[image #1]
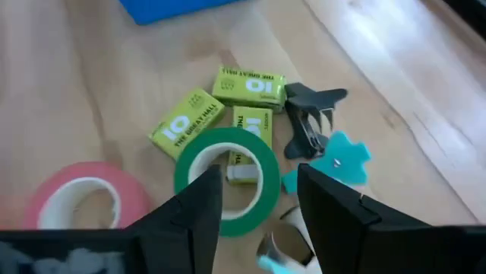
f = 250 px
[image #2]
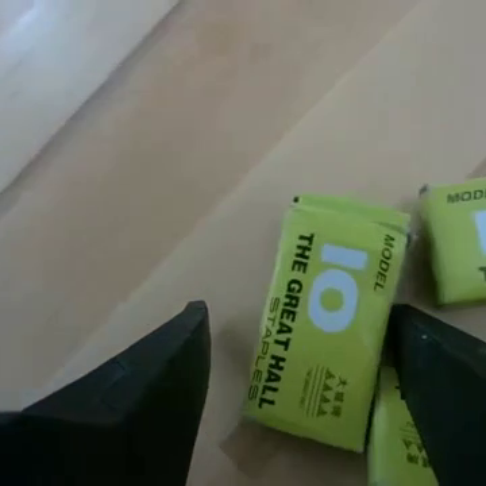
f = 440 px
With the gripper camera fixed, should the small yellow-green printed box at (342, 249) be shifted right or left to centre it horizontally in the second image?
left
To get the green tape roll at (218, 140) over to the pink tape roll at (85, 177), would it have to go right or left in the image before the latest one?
left
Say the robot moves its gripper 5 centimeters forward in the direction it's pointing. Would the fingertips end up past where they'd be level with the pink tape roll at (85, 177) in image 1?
yes
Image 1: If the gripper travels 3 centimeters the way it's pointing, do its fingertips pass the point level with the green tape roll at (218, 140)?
no
